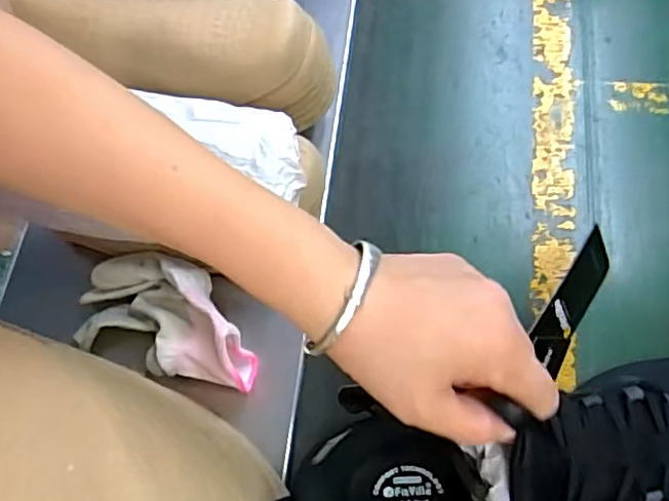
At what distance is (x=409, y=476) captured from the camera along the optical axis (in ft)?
1.27

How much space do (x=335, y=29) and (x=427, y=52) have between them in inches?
3.32

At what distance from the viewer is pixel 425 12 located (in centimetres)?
56.1

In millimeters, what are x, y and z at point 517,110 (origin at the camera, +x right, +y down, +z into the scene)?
(155, -118, 516)

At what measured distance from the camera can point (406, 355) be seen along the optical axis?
264 millimetres

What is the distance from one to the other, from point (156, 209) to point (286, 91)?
0.20 m

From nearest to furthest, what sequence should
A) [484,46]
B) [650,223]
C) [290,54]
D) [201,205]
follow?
[201,205]
[290,54]
[650,223]
[484,46]

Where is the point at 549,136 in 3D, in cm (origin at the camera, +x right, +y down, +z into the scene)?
(17.6, -9.4, 50.1)

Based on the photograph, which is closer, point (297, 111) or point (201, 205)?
point (201, 205)

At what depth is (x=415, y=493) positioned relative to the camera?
384 millimetres

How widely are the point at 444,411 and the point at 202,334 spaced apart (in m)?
0.19

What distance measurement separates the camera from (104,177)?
9.42 inches

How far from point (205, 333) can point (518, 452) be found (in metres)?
0.22

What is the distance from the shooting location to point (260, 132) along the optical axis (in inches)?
15.30

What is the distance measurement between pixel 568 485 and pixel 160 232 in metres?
0.22

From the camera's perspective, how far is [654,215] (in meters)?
0.47

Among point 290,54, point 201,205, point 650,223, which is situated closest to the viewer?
point 201,205

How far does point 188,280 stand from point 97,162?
0.18m

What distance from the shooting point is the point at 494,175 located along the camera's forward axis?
1.614 feet

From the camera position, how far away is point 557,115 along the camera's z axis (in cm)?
50.9

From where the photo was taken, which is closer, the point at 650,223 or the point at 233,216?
the point at 233,216

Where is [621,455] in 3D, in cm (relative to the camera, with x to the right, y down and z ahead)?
(14.3, 10.2, 30.5)
